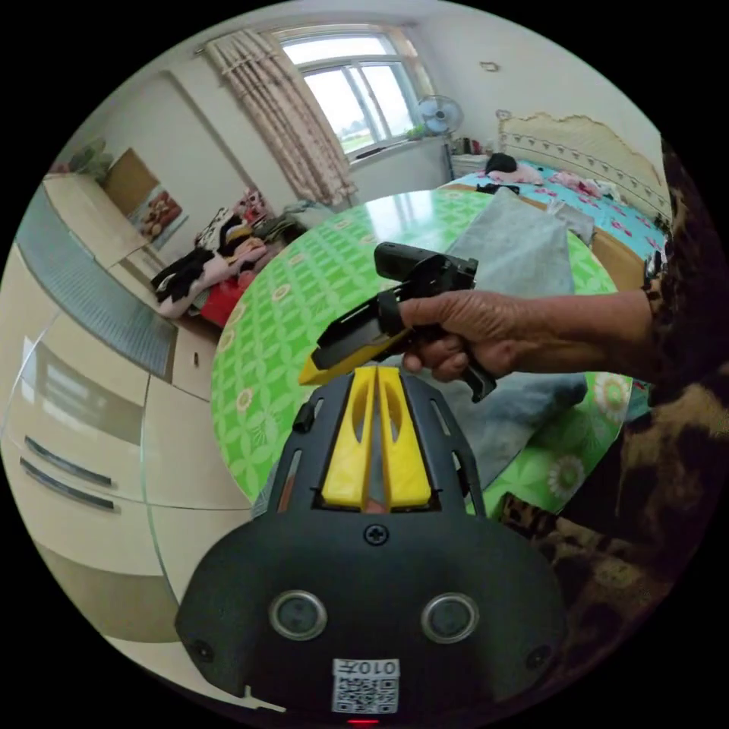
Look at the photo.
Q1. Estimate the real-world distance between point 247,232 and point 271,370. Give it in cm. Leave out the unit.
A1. 155.3

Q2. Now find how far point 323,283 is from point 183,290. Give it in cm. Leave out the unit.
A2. 81.1

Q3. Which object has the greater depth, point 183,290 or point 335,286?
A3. point 183,290

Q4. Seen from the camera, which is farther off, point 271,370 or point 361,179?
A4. point 361,179

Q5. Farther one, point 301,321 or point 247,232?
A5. point 247,232

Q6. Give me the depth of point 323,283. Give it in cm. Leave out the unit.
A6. 55.6

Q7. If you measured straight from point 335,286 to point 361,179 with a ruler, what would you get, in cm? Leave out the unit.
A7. 225.6

